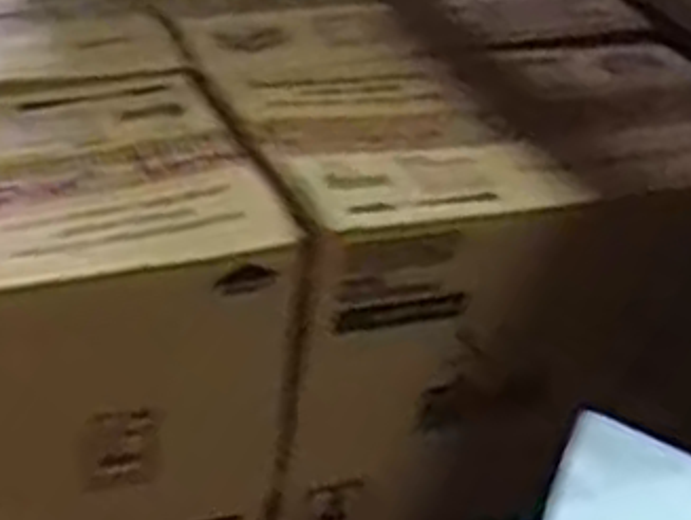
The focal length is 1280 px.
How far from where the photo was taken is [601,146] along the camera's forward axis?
2.881 feet

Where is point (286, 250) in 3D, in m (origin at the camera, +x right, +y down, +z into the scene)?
(-0.035, -0.005, 0.746)

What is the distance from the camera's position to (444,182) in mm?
843

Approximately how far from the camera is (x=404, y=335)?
839 mm

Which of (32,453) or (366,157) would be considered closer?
(32,453)

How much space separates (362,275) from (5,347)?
0.222 m

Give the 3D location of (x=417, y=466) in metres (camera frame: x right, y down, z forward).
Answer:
(0.050, 0.145, 0.903)

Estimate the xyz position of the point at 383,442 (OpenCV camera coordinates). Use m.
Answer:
(0.025, 0.125, 0.879)

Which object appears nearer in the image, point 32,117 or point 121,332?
point 121,332

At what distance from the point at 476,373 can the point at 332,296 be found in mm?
147

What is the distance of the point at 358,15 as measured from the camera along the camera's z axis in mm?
1027

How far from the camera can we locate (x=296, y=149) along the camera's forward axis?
33.01 inches

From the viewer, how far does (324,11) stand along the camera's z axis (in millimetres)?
1031

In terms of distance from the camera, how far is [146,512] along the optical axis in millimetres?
832

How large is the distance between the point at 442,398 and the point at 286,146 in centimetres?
20.4

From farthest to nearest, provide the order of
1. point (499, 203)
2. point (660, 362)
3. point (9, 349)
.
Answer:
1. point (660, 362)
2. point (499, 203)
3. point (9, 349)

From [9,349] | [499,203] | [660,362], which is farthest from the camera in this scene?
[660,362]

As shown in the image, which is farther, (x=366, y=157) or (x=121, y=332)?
(x=366, y=157)

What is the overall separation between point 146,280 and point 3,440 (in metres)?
0.139

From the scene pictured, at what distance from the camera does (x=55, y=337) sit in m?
0.716

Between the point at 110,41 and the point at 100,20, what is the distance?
0.111 feet

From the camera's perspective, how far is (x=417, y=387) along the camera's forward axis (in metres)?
0.870

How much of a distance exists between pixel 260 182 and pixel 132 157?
0.286 feet
